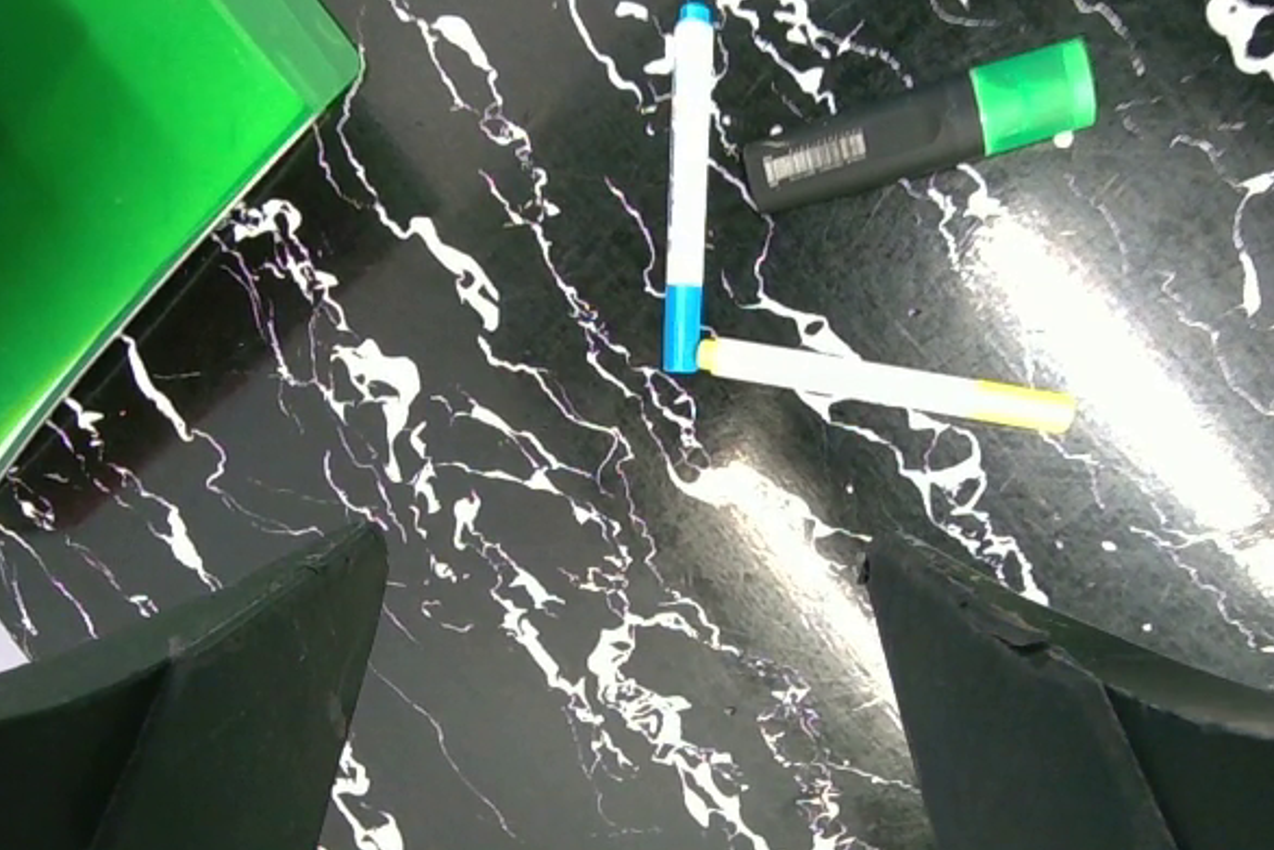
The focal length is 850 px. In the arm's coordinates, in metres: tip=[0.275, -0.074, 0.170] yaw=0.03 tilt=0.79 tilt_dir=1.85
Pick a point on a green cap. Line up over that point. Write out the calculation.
Green cap: at (1035, 96)
Where the gripper would land: (740, 441)
Gap right in the picture ≈ 0.089 m
Gap up in the picture ≈ 0.110 m
Picture right, in the arm's axes = (cos(yaw), sin(yaw)) = (cos(0.03), sin(0.03)) = (1.000, 0.030)
Picture up, in the arm's axes = (-sin(yaw), cos(yaw)) = (-0.030, 1.000)
Move = gap right × picture right + gap up × picture up = 0.089 × (1.000, 0.030) + 0.110 × (-0.030, 1.000) = (0.086, 0.113) m
Goal = tip + move = (0.275, -0.074) + (0.086, 0.113) = (0.361, 0.039) m
Length of the move = √(0.086² + 0.113²) = 0.142 m
Lined up already (within 0.02 m)? 0.142 ≥ 0.02, so no
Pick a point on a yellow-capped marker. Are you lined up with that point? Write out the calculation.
Yellow-capped marker: at (885, 385)
Where the gripper would land: (740, 441)
Gap right in the picture ≈ 0.049 m
Gap up in the picture ≈ 0.022 m
Picture right, in the arm's axes = (cos(yaw), sin(yaw)) = (cos(0.03), sin(0.03)) = (1.000, 0.030)
Picture up, in the arm's axes = (-sin(yaw), cos(yaw)) = (-0.030, 1.000)
Move = gap right × picture right + gap up × picture up = 0.049 × (1.000, 0.030) + 0.022 × (-0.030, 1.000) = (0.048, 0.023) m
Goal = tip + move = (0.275, -0.074) + (0.048, 0.023) = (0.323, -0.051) m
Length of the move = √(0.048² + 0.023²) = 0.053 m
Lined up (within 0.02 m)? 0.053 ≥ 0.02, so no
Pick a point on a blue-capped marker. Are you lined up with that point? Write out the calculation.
Blue-capped marker: at (688, 188)
Where the gripper would land: (740, 441)
Gap right in the picture ≈ -0.018 m
Gap up in the picture ≈ 0.088 m
Picture right, in the arm's axes = (cos(yaw), sin(yaw)) = (cos(0.03), sin(0.03)) = (1.000, 0.030)
Picture up, in the arm's axes = (-sin(yaw), cos(yaw)) = (-0.030, 1.000)
Move = gap right × picture right + gap up × picture up = -0.018 × (1.000, 0.030) + 0.088 × (-0.030, 1.000) = (-0.021, 0.087) m
Goal = tip + move = (0.275, -0.074) + (-0.021, 0.087) = (0.254, 0.013) m
Length of the move = √((-0.021)² + 0.087²) = 0.089 m
Lined up (within 0.02 m)? 0.089 ≥ 0.02, so no
